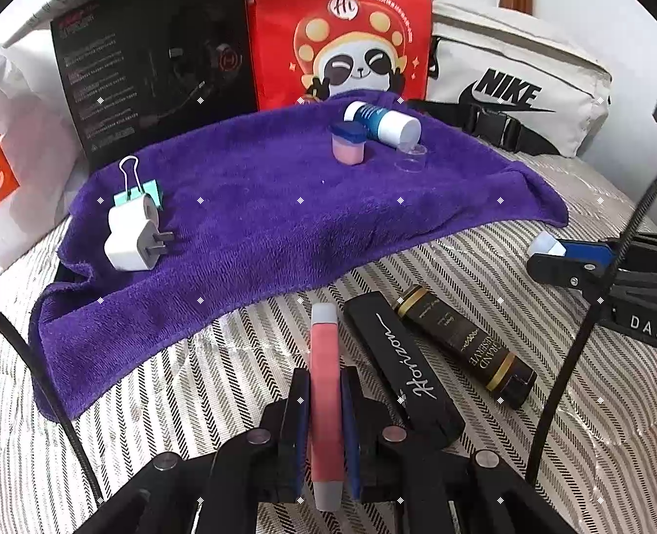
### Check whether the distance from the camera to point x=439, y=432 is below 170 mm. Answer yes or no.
Yes.

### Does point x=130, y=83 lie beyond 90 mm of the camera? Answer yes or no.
Yes.

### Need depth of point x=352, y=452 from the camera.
About 71 mm.

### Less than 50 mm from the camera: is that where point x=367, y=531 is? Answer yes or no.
No.

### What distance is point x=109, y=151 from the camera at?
About 256 mm.

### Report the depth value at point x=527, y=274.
About 166 mm.

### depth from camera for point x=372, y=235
About 157 mm.

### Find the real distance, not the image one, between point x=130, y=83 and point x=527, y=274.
About 392 mm.

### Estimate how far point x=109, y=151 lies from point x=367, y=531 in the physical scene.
About 391 mm.

